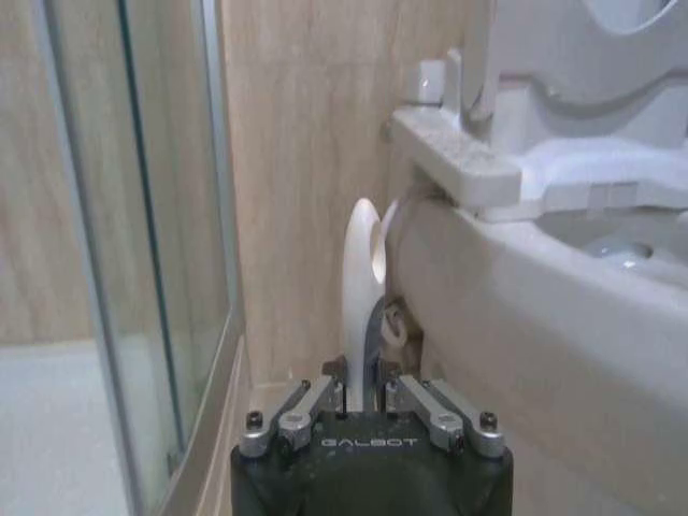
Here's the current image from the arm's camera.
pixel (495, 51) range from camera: 447 millimetres
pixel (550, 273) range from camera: 358 millimetres
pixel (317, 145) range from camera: 746 millimetres
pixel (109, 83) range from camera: 340 millimetres
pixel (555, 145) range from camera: 497 millimetres
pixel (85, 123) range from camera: 310 millimetres
